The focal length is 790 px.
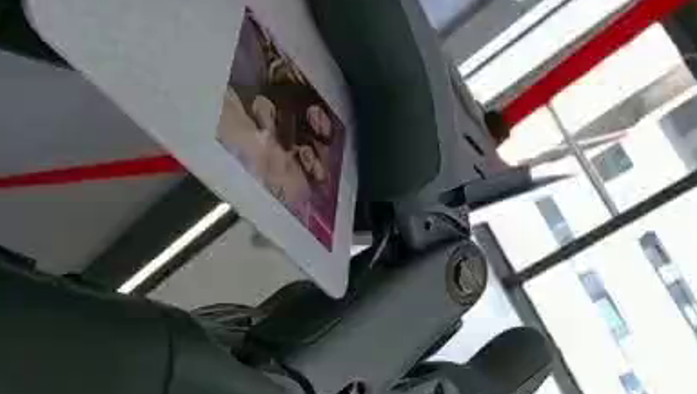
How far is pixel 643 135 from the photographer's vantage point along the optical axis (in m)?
3.593

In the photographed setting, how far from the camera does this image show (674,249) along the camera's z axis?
3.522 metres

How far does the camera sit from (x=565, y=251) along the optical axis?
379.5 centimetres

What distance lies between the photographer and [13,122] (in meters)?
2.464

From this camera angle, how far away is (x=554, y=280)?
3844 mm

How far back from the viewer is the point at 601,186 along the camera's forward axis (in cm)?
371.7

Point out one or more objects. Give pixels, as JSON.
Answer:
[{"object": "card", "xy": [209, 15]}]
